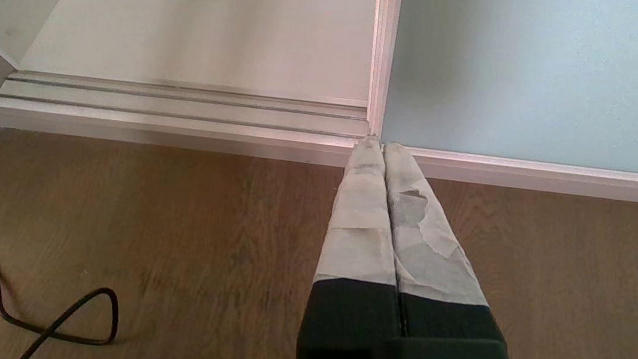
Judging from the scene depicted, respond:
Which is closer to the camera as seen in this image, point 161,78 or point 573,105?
point 573,105

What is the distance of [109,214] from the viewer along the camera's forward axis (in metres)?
0.756

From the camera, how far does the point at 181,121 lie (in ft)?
2.475

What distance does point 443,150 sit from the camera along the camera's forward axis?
26.90 inches

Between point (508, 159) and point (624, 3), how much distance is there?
342 millimetres

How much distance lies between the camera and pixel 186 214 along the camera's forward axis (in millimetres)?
748

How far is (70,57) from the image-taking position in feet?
2.702

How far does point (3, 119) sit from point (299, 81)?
0.611 meters

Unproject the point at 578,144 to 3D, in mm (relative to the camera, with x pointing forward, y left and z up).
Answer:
(597, -421, 56)

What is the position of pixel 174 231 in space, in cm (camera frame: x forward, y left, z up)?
(73.6, 26.8, -9.6)

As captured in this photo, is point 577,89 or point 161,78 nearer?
point 577,89

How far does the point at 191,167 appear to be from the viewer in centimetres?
78.7

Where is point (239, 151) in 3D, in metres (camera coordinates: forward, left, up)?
(0.783, 0.159, 0.056)

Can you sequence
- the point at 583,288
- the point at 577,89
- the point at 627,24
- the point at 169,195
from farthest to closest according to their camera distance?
1. the point at 169,195
2. the point at 583,288
3. the point at 577,89
4. the point at 627,24

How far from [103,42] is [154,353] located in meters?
0.629

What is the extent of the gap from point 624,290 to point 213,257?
2.363 feet

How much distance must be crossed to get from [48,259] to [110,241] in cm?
11.0

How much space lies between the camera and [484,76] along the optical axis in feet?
1.594

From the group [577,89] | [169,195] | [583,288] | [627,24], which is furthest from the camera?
[169,195]

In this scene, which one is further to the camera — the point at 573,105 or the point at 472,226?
the point at 472,226

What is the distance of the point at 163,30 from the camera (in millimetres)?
837

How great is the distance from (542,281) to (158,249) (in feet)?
2.242

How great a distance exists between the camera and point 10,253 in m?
0.736
